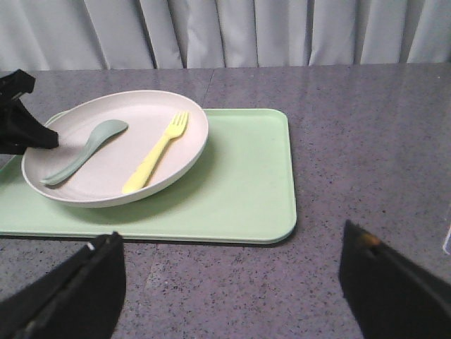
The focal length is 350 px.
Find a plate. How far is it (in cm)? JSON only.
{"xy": [148, 111], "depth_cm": 53.0}
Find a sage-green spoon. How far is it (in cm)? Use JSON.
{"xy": [107, 128], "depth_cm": 51.3}
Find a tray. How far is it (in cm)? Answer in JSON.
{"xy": [235, 195], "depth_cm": 40.1}
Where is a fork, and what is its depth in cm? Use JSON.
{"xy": [176, 127], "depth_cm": 50.9}
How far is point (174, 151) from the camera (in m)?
0.47
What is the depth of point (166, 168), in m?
0.45
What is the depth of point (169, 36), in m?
0.70
